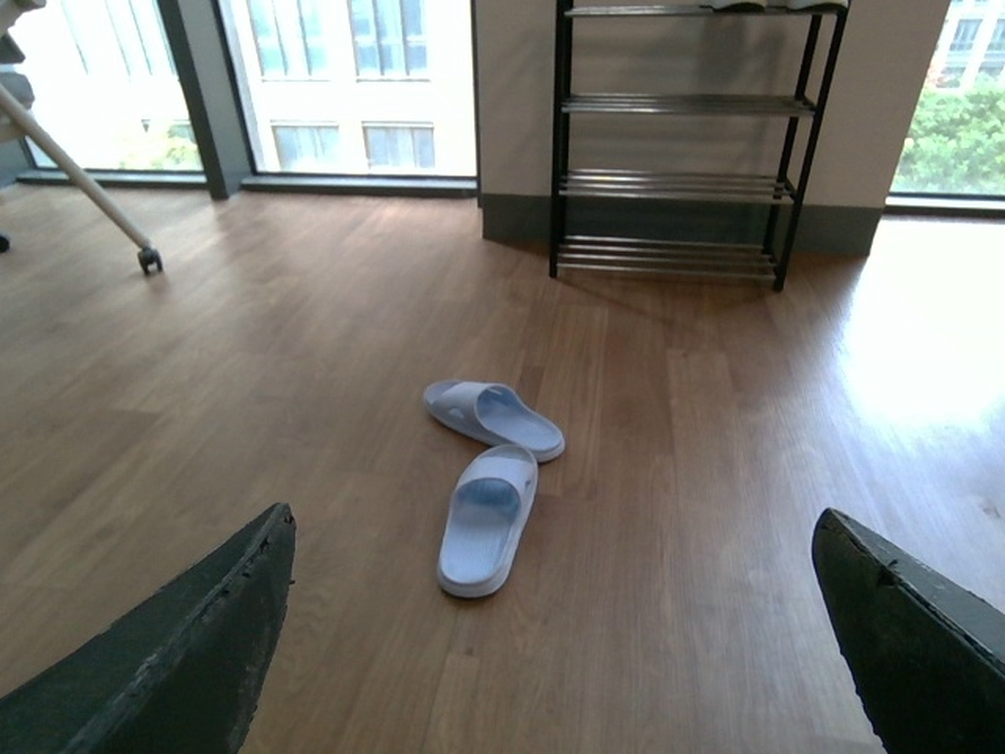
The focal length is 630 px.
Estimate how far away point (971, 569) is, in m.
0.710
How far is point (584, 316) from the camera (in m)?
1.251
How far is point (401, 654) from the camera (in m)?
0.640
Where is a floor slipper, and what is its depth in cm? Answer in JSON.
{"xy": [493, 494], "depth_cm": 76.5}
